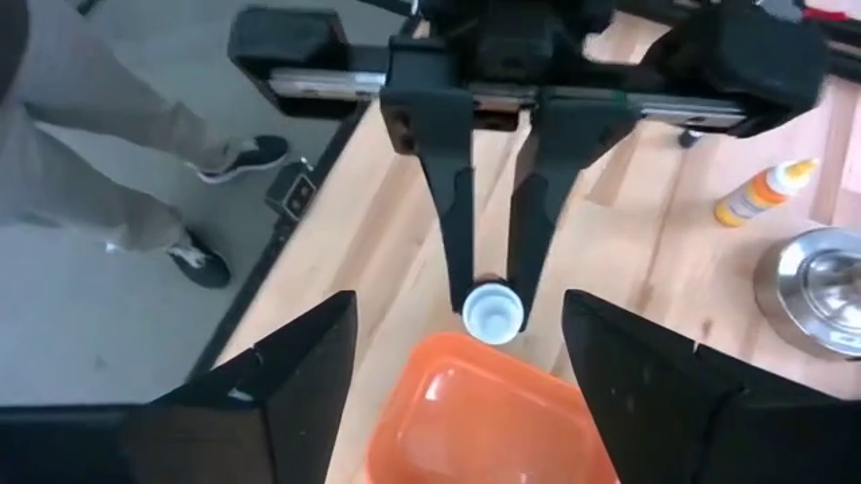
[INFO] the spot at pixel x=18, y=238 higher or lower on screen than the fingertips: higher
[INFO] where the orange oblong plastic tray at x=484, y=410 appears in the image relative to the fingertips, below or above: below
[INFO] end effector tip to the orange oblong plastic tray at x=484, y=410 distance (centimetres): 35.6
